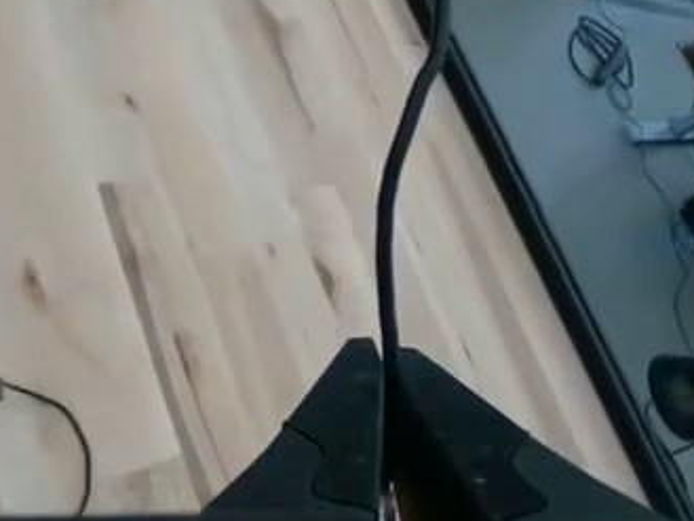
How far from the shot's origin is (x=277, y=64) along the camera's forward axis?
20.70 inches

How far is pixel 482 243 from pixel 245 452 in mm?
282

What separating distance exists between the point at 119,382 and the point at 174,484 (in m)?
0.060

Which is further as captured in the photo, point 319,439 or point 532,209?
point 532,209

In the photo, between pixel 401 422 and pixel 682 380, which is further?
pixel 682 380

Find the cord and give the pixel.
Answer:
(382, 306)

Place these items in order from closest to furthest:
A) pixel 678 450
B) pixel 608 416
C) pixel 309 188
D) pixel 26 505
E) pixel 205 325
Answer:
pixel 26 505 < pixel 205 325 < pixel 309 188 < pixel 608 416 < pixel 678 450

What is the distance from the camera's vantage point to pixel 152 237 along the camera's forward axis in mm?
403

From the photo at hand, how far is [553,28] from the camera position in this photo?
8.385ft

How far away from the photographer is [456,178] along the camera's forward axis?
590mm

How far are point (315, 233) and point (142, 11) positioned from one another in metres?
0.198

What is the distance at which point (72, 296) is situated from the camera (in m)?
0.361

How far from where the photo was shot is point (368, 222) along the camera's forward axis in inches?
20.02

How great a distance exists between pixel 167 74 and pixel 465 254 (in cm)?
26.7

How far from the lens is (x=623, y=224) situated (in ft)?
7.355

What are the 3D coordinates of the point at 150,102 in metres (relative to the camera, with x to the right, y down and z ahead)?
(-0.130, -0.104, 0.444)

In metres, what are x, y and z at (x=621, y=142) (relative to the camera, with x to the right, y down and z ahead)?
(0.977, -0.423, 2.468)

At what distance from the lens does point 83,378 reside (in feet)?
1.136
